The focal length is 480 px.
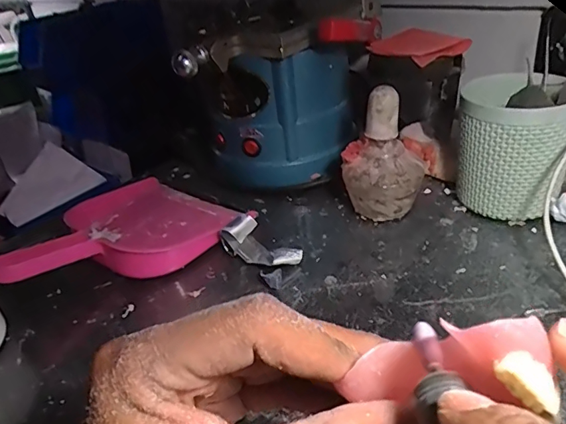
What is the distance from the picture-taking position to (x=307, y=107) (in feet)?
1.61

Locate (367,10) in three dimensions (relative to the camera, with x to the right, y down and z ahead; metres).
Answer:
(0.094, -0.223, 0.525)

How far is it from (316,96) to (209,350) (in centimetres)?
38.9

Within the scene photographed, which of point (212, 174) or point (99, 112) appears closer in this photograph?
point (212, 174)

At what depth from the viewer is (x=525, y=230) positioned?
1.368ft

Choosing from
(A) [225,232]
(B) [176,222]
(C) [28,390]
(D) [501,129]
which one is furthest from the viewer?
(B) [176,222]

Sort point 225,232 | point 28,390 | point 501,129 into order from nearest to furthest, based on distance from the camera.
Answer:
point 28,390 → point 501,129 → point 225,232

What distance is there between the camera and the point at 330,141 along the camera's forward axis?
519mm

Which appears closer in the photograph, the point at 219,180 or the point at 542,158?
the point at 542,158

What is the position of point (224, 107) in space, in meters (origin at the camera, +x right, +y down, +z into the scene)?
(-0.062, -0.111, 0.506)

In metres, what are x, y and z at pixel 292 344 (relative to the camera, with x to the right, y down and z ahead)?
(0.003, 0.039, 0.140)

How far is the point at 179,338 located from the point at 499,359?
0.09 m

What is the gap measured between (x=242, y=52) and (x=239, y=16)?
0.05 metres

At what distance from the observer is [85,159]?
2.297ft

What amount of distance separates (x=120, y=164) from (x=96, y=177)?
0.05 meters

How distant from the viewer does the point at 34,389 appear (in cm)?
33.3

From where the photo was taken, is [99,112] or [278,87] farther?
[99,112]

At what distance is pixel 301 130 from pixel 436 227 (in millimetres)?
169

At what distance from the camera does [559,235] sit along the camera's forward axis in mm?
409

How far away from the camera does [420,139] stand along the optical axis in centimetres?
51.6

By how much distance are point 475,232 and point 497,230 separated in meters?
0.02

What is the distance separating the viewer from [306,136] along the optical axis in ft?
1.66

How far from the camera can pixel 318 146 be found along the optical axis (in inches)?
20.31
